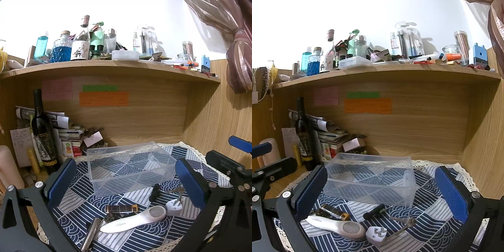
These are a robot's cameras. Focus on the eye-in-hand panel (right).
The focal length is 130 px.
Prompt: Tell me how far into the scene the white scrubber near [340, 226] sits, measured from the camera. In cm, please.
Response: 19.1 cm.

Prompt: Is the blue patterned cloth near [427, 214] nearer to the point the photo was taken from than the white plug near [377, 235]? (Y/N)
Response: N.

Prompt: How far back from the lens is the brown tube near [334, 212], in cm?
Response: 25.1 cm.

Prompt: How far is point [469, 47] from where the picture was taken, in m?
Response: 0.303 m.

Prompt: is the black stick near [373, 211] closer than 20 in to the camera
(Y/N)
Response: Y.

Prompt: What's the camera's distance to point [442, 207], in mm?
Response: 255 mm.

